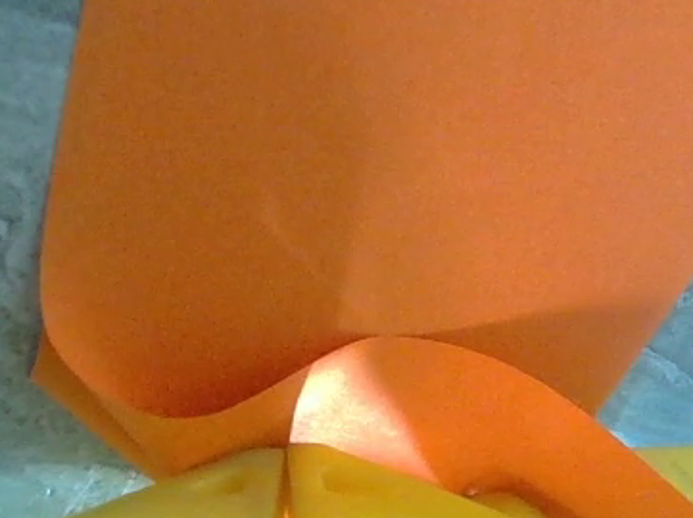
Operator: How much is the distance from the spot at x=60, y=252 to the spot at x=352, y=495?
[A] 0.5 inches
[B] 2.6 inches
[C] 1.5 inches
[D] 0.9 inches
Robot: [C] 1.5 inches
Operator: How far from the camera would you say the spot at x=258, y=352 is?
[A] 29.8 inches
[B] 3.1 inches
[C] 14.1 inches
[D] 6.6 inches
Robot: [B] 3.1 inches
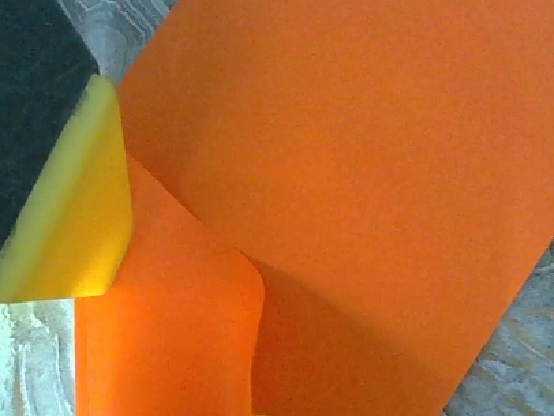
Operator: How much is the distance from the spot at x=459, y=55 to the spot at x=205, y=83?
[A] 1.5 inches
[B] 1.0 inches
[C] 2.1 inches
[D] 3.0 inches
Robot: [C] 2.1 inches
Operator: How far from the camera would you say the spot at x=393, y=109 is?
[A] 7.2 inches
[B] 2.4 inches
[C] 4.2 inches
[D] 1.4 inches
Robot: [C] 4.2 inches
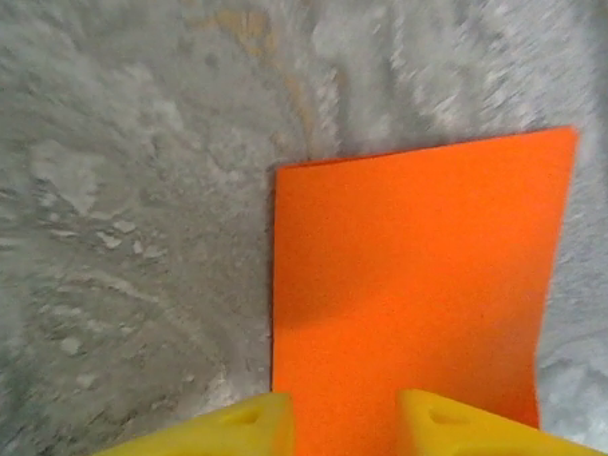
Operator: How much is the distance from the spot at x=493, y=405 to the spot at x=581, y=435?
[A] 2.2 inches
[B] 3.4 inches
Robot: [B] 3.4 inches
Operator: How far from the camera would you say the spot at x=509, y=363 is?
[A] 2.5 inches
[B] 1.6 inches
[C] 3.9 inches
[D] 6.2 inches
Robot: [D] 6.2 inches
